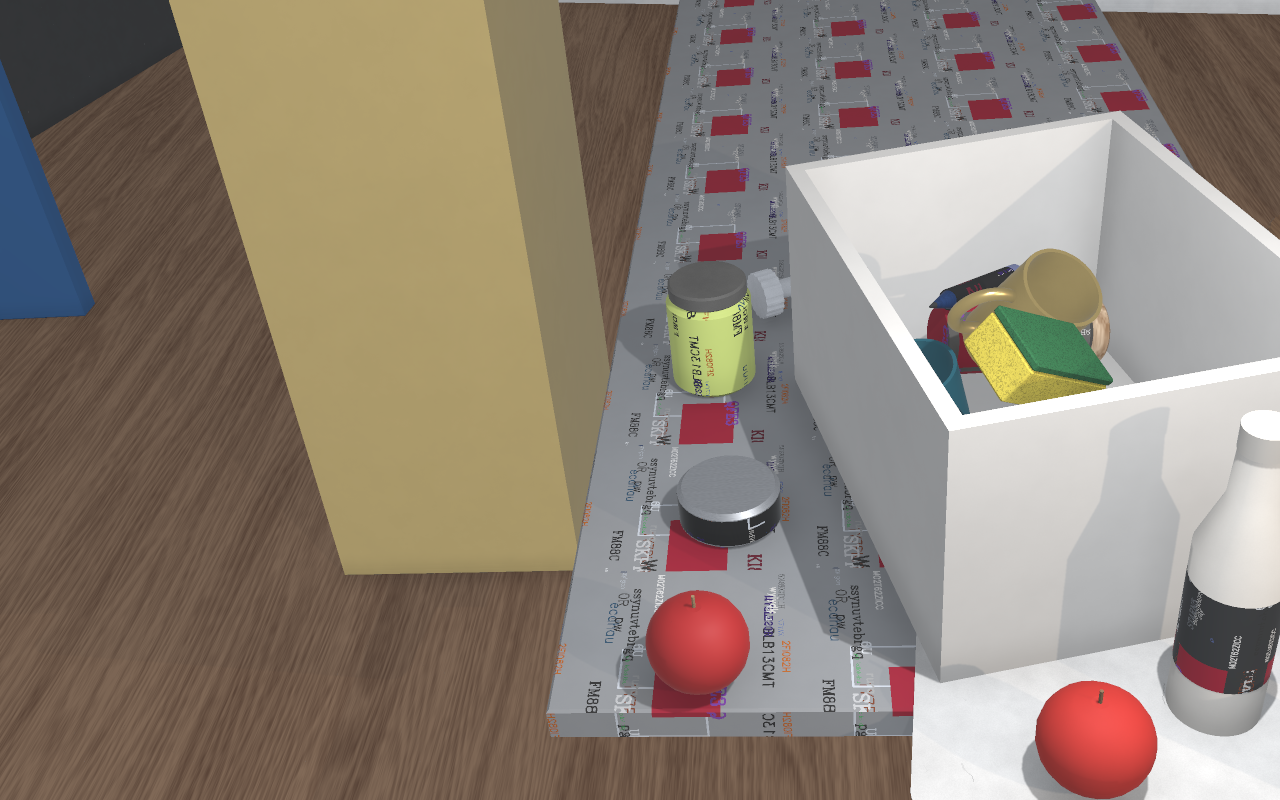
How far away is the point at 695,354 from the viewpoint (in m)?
1.225

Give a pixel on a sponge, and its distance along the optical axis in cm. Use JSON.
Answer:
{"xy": [1034, 357], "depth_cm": 87.8}

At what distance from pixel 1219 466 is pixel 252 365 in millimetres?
2457

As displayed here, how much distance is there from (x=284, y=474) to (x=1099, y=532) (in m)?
2.015

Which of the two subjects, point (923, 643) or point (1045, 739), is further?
point (923, 643)

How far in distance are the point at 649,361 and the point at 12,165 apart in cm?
228.5

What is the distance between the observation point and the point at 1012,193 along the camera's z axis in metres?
1.176

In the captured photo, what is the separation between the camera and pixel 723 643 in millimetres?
914

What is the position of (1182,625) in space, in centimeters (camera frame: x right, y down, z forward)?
(34.8, 14.5, 85.6)

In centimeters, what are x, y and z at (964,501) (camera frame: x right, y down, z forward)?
(20.6, 6.4, 84.5)

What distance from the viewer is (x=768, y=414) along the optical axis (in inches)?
48.16

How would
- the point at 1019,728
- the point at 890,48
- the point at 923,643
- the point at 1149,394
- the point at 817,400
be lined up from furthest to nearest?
the point at 890,48 → the point at 817,400 → the point at 923,643 → the point at 1019,728 → the point at 1149,394

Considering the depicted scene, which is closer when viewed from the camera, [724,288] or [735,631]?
[735,631]

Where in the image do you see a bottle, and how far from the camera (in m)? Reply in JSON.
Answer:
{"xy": [1232, 593], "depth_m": 0.807}

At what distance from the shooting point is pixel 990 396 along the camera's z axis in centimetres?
120.4

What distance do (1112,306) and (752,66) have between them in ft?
2.838

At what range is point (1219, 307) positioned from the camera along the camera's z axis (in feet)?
3.376

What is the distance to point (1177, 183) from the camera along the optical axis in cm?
105.9

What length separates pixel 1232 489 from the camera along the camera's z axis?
0.791 meters
